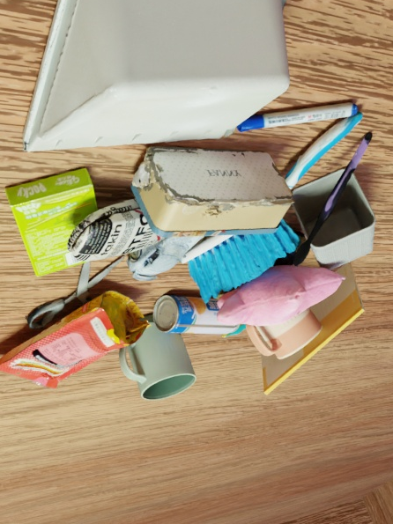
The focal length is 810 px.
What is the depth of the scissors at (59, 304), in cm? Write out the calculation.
Opposite edges: (38, 329), (119, 256)
Real span across the line of sight ~ 14.1 cm
Span in pixels = sqrt((119 - 38)**2 + (329 - 256)**2) = 109 px
Distance = focal length * real span / span in pixels = 810 * 14.1 / 109 = 104.8 cm
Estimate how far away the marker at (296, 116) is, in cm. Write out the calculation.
Opposite edges: (236, 126), (358, 109)
Real span across the line of sight ~ 13.5 cm
Span in pixels = sqrt((358 - 236)**2 + (126 - 109)**2) = 123 px
Distance = focal length * real span / span in pixels = 810 * 13.5 / 123 = 88.9 cm
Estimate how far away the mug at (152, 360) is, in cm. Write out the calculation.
Opposite edges: (147, 326), (192, 384)
Real span across the line of sight ~ 10.7 cm
Span in pixels = sqrt((192 - 147)**2 + (384 - 326)**2) = 73 px
Distance = focal length * real span / span in pixels = 810 * 10.7 / 73 = 118.7 cm
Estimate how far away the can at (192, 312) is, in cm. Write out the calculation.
Opposite edges: (152, 320), (244, 326)
Real span across the line of sight ~ 13.5 cm
Span in pixels = sqrt((244 - 152)**2 + (326 - 320)**2) = 92 px
Distance = focal length * real span / span in pixels = 810 * 13.5 / 92 = 118.9 cm
